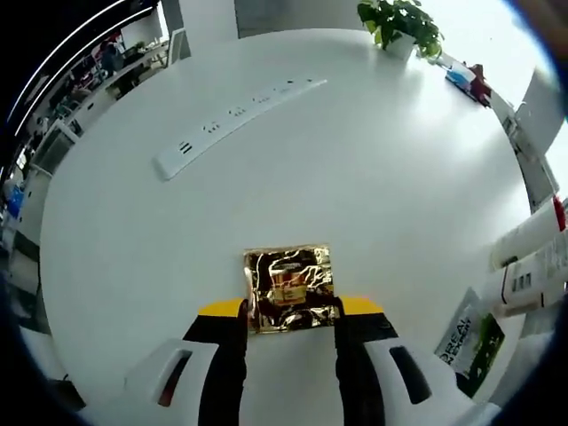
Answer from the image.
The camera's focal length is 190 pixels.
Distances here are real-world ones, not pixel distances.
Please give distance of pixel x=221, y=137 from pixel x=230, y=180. 0.069 metres.
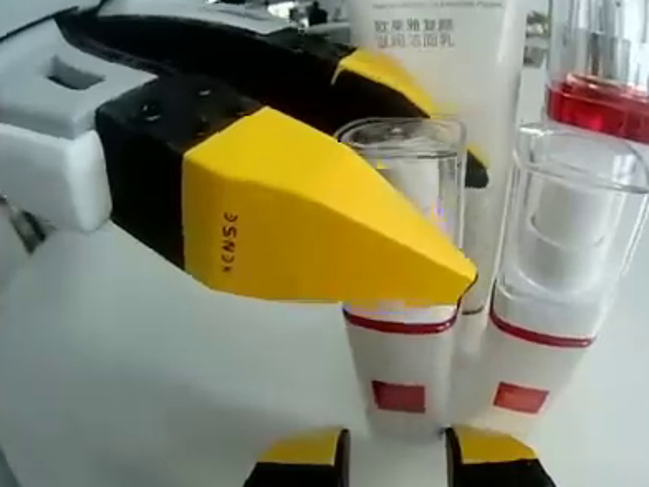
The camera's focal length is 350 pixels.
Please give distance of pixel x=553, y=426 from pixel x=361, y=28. 0.169 metres.
